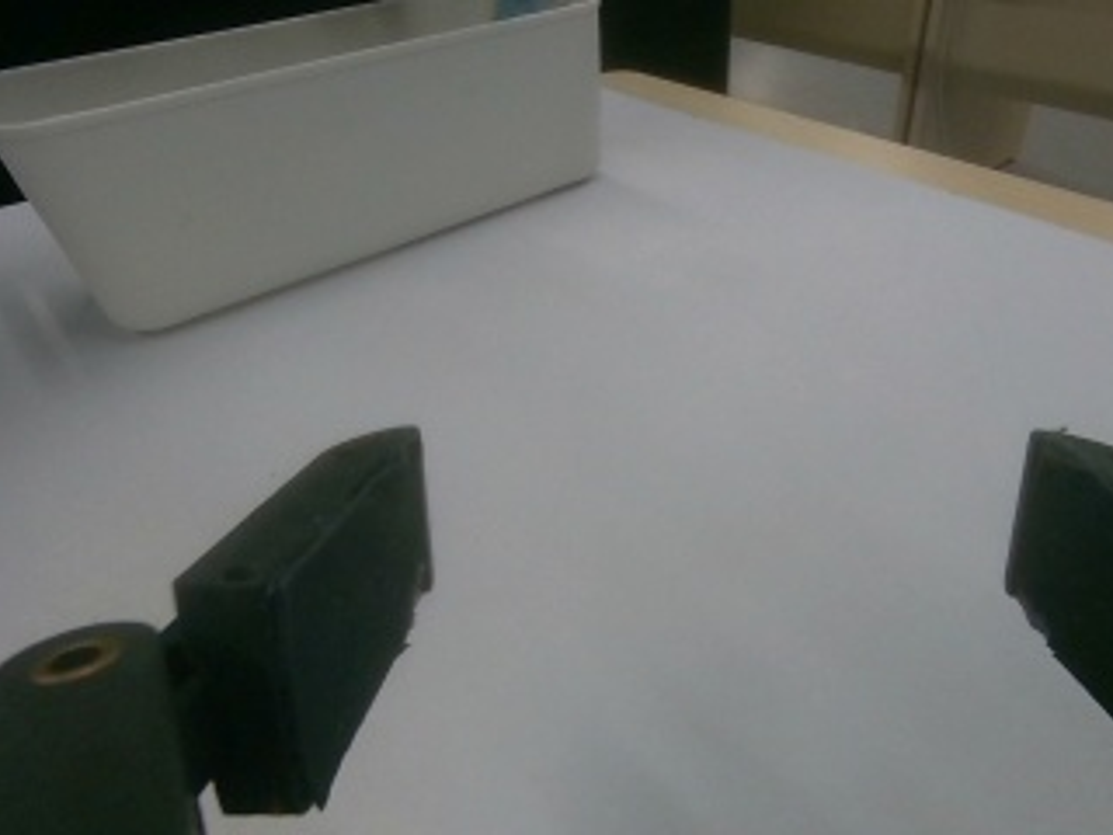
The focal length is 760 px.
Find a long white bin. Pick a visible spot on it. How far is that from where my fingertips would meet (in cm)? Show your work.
Where the fingertips would meet: pixel (708, 475), depth ≈ 11.2 cm
Long white bin: pixel (234, 158), depth ≈ 32.0 cm
Ahead = object depth - fingertip depth = 32.0 - 11.2 = 20.8 cm
Right of the fingertips ≈ -18.5 cm
Down from the fingertips ≈ -12.0 cm
Straight-line distance = √(ahead² + right² + down²) = √(20.8² + (-18.5)² + (-12.0)²) = 30.3 cm
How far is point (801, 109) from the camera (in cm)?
245.8
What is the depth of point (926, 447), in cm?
26.0
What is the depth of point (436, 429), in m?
0.280
